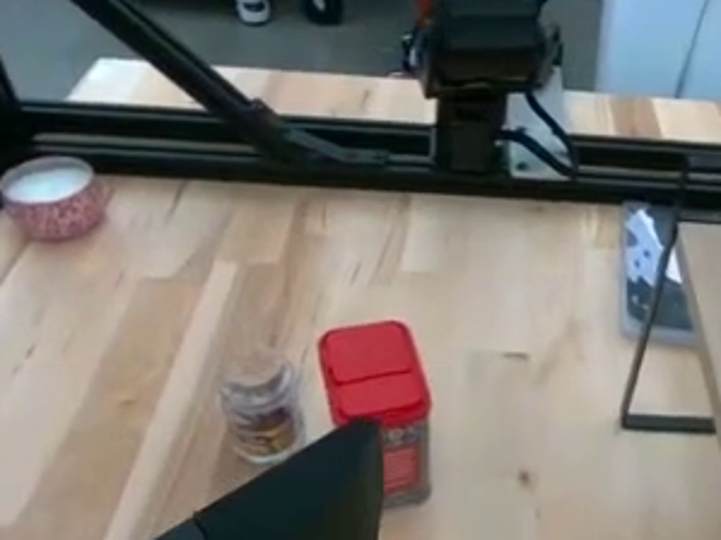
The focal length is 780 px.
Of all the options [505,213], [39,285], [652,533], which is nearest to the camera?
[652,533]

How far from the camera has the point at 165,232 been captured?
0.62m

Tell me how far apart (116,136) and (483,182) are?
0.30m

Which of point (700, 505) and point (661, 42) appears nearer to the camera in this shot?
point (700, 505)

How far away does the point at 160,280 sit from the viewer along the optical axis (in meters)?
0.57

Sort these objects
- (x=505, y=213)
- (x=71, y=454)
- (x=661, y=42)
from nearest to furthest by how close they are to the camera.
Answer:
1. (x=71, y=454)
2. (x=505, y=213)
3. (x=661, y=42)

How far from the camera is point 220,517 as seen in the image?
7.8 centimetres

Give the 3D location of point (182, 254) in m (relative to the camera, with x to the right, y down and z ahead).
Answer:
(-0.123, -0.010, 0.597)

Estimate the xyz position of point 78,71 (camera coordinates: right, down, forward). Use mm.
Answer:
(-747, -537, 2377)

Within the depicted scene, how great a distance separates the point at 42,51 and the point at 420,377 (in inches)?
93.51

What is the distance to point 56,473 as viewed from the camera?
0.46 meters

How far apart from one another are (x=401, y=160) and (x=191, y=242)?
0.566 ft

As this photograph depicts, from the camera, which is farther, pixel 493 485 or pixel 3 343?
pixel 3 343

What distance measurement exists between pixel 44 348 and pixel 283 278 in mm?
152

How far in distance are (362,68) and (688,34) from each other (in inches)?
38.79

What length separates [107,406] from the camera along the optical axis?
19.38 inches

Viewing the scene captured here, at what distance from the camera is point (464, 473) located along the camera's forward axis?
43.6cm

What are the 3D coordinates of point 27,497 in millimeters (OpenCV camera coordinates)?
(-172, 122, 447)

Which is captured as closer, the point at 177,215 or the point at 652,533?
the point at 652,533

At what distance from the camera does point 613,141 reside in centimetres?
65.9

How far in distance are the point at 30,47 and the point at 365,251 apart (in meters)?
2.21

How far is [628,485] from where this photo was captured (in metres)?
0.42

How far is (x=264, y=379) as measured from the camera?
16.51 inches
